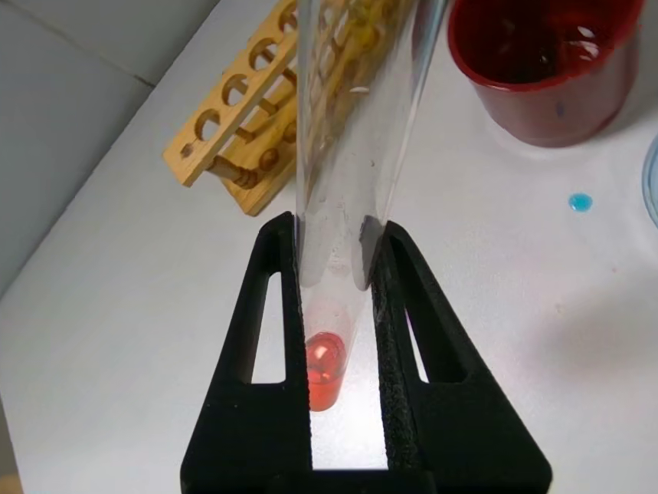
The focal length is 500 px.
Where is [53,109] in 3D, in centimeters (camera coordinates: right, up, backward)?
(-28.1, 14.0, -48.0)

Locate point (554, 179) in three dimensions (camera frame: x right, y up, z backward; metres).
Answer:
(0.133, 0.040, -0.303)

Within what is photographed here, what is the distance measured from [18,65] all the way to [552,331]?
48.7cm

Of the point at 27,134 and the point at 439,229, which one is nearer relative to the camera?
the point at 439,229

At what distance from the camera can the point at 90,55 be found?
1.531ft

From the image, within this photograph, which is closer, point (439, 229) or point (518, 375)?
point (518, 375)

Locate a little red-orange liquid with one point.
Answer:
(324,375)

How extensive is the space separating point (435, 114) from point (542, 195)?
92 mm

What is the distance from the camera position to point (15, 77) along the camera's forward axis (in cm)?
43.9

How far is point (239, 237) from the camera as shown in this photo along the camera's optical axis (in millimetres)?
415

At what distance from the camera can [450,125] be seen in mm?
339

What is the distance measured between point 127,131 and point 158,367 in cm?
26.3

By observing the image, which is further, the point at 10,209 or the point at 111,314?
the point at 10,209

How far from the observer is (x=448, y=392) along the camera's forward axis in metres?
0.080

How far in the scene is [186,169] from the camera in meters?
0.333

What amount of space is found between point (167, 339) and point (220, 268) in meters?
0.086

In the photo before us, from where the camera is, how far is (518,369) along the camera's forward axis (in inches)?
11.35

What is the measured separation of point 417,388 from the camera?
8.1cm
